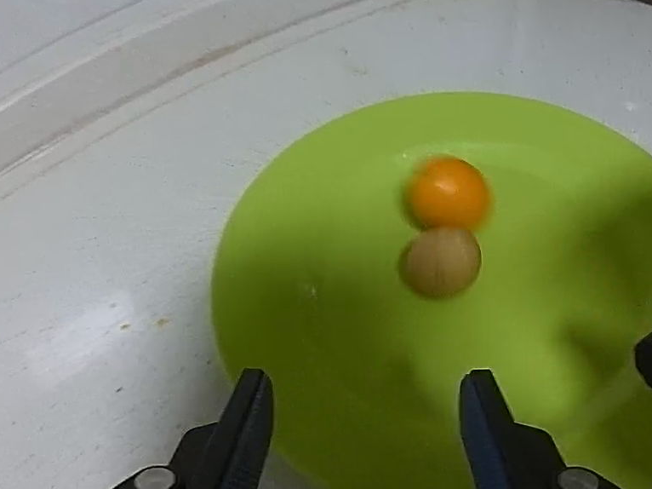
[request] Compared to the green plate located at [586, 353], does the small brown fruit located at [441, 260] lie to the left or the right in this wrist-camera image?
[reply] left
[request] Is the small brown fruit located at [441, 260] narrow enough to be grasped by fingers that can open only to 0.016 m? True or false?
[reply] false
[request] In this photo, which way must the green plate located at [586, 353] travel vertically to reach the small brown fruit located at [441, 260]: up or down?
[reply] up
